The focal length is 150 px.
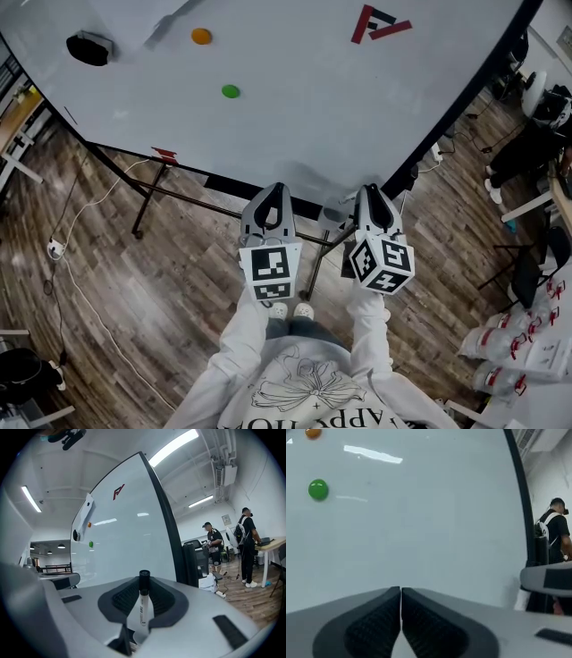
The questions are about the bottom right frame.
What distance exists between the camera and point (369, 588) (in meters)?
0.196

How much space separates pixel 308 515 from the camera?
6.91 inches

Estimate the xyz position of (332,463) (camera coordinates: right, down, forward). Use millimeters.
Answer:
(-146, -119, 181)

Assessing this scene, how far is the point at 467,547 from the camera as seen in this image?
22.5cm

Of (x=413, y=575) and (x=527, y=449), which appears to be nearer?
(x=413, y=575)

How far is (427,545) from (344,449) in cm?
19.9

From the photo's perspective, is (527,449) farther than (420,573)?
Yes

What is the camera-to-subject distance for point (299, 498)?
171 mm

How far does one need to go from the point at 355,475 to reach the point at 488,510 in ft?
0.696

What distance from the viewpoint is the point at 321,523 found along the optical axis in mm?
181

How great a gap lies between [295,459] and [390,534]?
0.208 m

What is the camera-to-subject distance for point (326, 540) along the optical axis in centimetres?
18.3

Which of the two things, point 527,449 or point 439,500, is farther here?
point 527,449

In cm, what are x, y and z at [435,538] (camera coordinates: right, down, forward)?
(0.9, -0.7, 21.5)

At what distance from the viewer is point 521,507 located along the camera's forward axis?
0.813 feet

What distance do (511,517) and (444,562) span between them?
13.7cm

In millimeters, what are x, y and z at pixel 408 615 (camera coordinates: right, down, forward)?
(-13, 51, 105)

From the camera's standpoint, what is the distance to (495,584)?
0.770 feet

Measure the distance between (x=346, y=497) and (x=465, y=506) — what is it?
0.580 ft

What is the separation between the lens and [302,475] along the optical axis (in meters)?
0.170

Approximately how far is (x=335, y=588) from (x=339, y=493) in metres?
0.135
